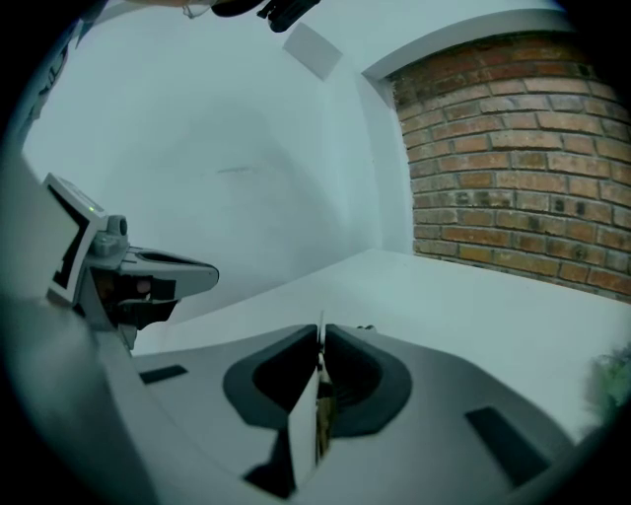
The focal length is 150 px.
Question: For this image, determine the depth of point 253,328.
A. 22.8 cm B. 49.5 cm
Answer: A

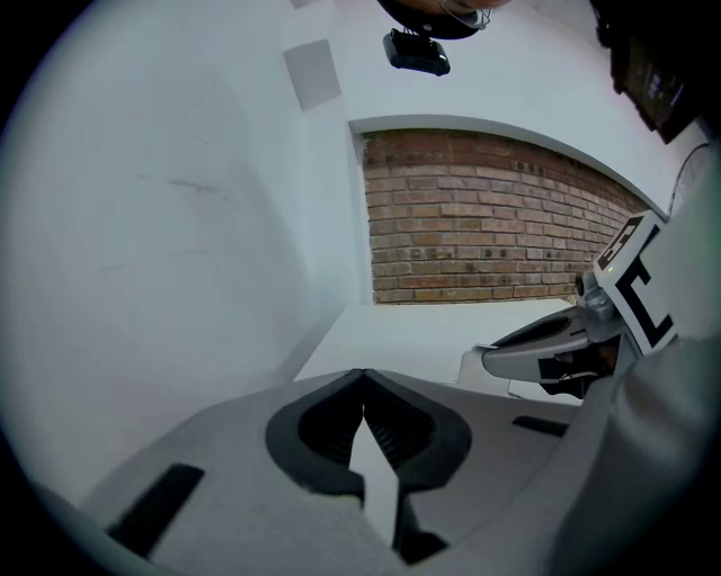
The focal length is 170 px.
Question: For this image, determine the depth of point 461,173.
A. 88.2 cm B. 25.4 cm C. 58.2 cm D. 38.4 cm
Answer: C

